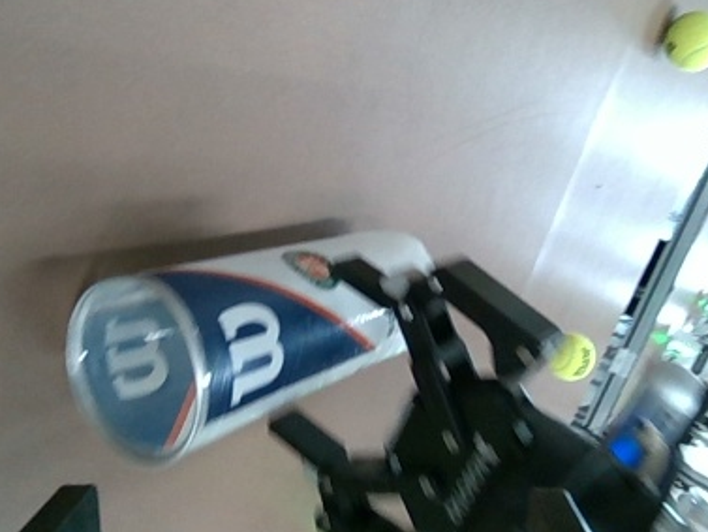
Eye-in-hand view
Tell me the distance between the camera and the spot at pixel (169, 474). Roughly is fine. roughly 41 cm
What distance separates the spot at pixel (367, 94) from the camera? Roughly is fine. roughly 41 cm
Need depth of the spot at pixel (239, 465) from the camera. Roughly is fine. roughly 47 cm
Which is the more faraway one, the spot at pixel (370, 431) or the spot at pixel (282, 12)? the spot at pixel (370, 431)
From where the camera stands, is the spot at pixel (429, 438) or the spot at pixel (92, 209) closer? the spot at pixel (92, 209)
